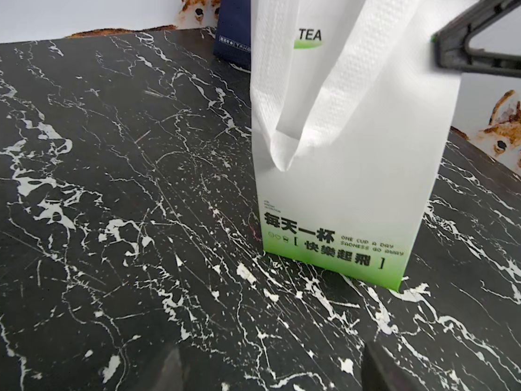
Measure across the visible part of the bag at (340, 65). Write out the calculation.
Physical size ≈ 11.1 cm
Edges: (250, 39), (456, 100)
Apparent size = √((456 − 250)² + (100 − 39)²) = 215 px
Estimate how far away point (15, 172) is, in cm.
27.1
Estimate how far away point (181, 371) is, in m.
0.081
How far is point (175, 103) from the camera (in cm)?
40.2
